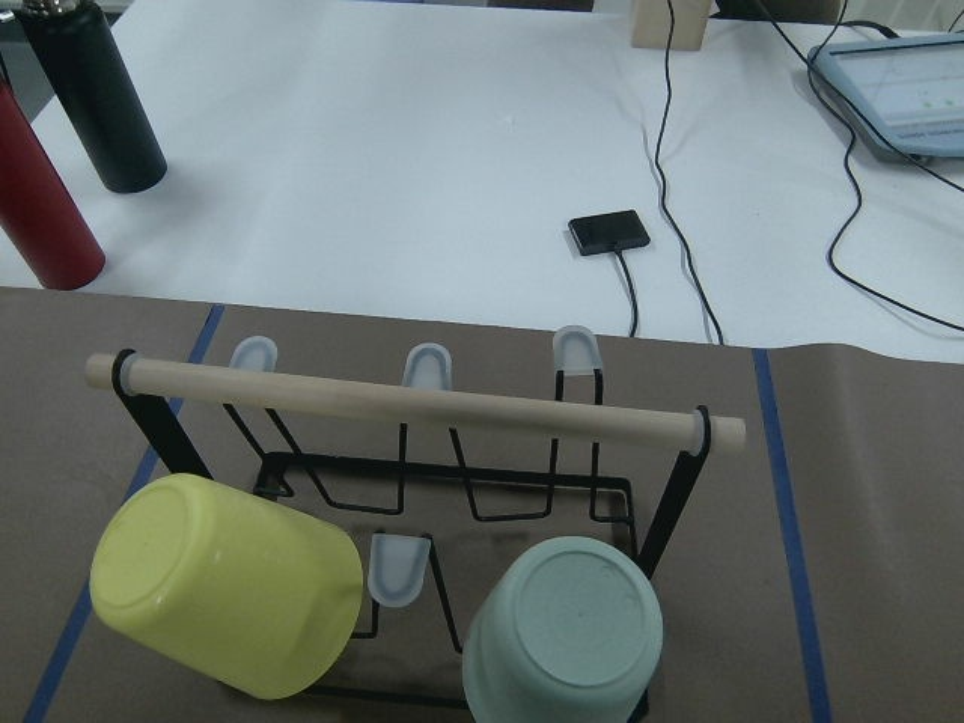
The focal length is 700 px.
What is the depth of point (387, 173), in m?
0.794
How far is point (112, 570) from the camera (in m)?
0.248
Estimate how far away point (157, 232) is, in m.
0.733
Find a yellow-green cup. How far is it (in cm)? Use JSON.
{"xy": [229, 580], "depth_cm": 24.6}
